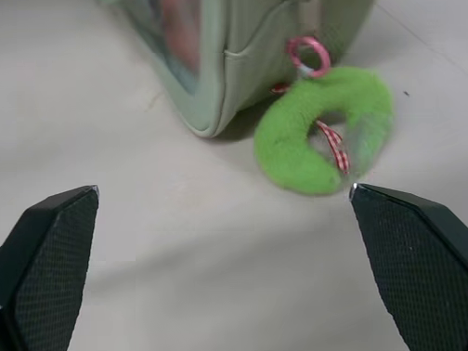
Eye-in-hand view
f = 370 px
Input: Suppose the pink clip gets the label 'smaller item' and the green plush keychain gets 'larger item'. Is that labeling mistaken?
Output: no
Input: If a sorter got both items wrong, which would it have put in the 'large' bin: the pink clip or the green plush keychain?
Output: the pink clip
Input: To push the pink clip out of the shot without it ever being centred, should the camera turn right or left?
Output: left
